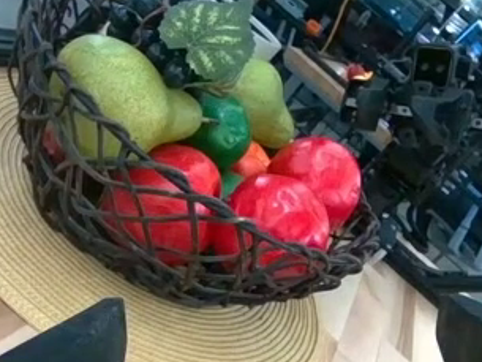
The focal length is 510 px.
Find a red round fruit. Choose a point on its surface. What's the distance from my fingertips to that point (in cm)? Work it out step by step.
Where the fingertips would meet: pixel (283, 321), depth ≈ 11.0 cm
Red round fruit: pixel (313, 160), depth ≈ 41.4 cm
Ahead = object depth - fingertip depth = 41.4 - 11.0 = 30.4 cm
Right of the fingertips ≈ 5.3 cm
Down from the fingertips ≈ -7.7 cm
Distance = sqrt(ahead^2 + right^2 + down^2) = sqrt(30.4^2 + 5.3^2 + (-7.7)^2) = 31.8 cm
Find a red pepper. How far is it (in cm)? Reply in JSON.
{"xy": [271, 199], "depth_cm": 33.9}
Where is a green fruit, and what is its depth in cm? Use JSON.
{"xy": [256, 90], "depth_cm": 46.0}
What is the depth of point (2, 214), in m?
0.33
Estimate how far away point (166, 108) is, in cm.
30.4
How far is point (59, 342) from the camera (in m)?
0.08
